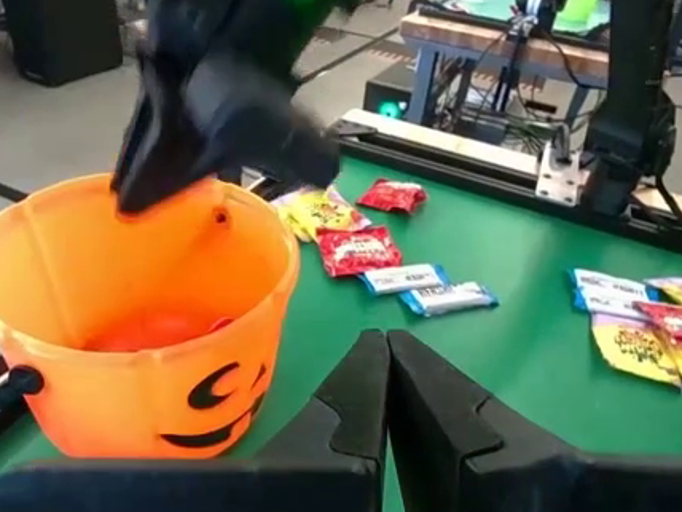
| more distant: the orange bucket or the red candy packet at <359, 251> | the red candy packet |
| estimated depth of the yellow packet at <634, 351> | 45.0 cm |
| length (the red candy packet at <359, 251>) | 8.1 cm |
